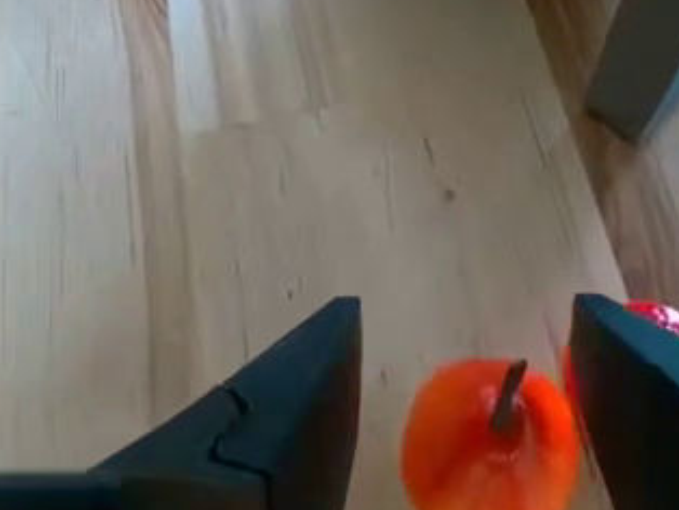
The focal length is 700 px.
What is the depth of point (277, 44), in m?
0.170
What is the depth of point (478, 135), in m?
0.157
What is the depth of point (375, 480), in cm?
13.0
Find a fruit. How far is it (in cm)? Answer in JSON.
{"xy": [491, 446], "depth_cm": 11.1}
